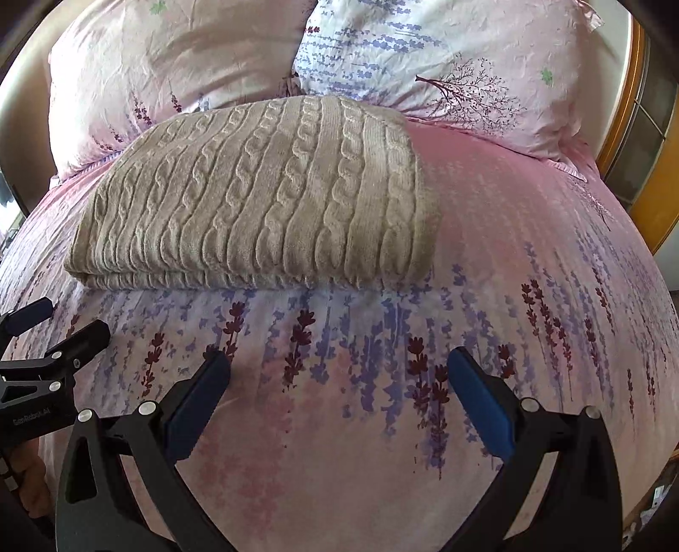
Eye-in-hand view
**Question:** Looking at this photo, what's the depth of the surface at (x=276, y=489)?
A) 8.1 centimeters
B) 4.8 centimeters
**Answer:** A

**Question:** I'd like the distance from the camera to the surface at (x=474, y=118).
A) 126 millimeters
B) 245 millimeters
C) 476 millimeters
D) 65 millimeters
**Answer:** B

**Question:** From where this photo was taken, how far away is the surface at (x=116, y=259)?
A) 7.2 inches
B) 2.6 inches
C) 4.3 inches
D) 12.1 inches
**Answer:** C

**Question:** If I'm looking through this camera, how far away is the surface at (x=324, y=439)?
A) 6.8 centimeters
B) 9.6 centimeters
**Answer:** B

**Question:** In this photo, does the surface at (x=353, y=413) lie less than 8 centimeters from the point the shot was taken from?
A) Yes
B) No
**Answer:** B

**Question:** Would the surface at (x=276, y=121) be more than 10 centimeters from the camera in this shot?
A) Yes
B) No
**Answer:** A

